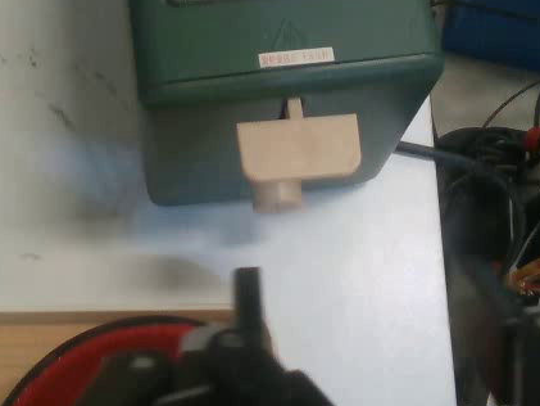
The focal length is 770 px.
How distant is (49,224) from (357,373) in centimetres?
18.9

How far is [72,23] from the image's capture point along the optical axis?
0.472 metres

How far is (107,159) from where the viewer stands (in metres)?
0.448

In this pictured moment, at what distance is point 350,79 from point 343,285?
0.163 metres

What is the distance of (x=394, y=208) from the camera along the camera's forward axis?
0.460 m

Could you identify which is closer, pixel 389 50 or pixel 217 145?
pixel 389 50

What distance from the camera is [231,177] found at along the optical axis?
401mm

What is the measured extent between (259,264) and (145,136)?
129mm

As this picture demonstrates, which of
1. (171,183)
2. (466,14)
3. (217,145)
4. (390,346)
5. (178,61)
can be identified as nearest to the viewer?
(178,61)

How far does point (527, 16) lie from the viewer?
3.368 feet

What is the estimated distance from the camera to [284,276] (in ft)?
1.445

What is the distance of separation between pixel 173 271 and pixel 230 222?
43 millimetres

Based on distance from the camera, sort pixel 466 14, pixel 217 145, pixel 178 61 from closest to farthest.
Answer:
pixel 178 61, pixel 217 145, pixel 466 14

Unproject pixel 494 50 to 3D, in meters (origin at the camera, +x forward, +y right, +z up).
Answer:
(1.131, 0.320, 0.218)

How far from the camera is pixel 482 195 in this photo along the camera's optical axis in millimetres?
859

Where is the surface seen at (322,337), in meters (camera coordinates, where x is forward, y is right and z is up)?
(0.433, 0.029, -0.074)

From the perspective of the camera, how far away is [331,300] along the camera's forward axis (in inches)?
17.32

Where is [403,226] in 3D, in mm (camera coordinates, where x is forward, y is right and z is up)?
(457, 77, -14)

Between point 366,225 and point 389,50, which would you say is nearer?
point 389,50

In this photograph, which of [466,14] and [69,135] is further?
[466,14]

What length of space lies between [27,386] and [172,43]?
0.551ft

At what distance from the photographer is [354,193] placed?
0.460m

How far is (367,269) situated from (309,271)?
0.109 ft
